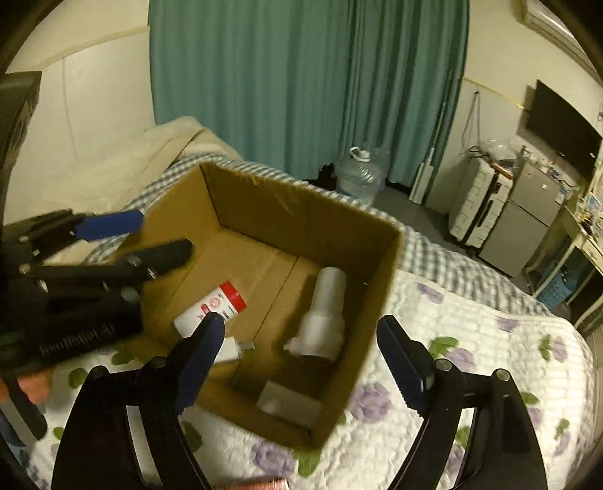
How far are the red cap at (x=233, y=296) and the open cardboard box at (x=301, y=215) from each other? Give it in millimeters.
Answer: 103
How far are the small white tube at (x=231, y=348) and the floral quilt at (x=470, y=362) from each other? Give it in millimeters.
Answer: 266
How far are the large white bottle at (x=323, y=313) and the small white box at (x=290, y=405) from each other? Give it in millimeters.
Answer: 94
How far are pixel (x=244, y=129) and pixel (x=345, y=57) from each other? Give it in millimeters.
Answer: 1163
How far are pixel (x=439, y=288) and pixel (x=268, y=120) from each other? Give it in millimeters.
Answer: 1245
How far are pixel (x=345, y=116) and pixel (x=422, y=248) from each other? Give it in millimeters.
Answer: 1853
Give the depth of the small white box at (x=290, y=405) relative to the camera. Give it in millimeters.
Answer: 178
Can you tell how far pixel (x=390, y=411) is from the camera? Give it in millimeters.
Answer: 181
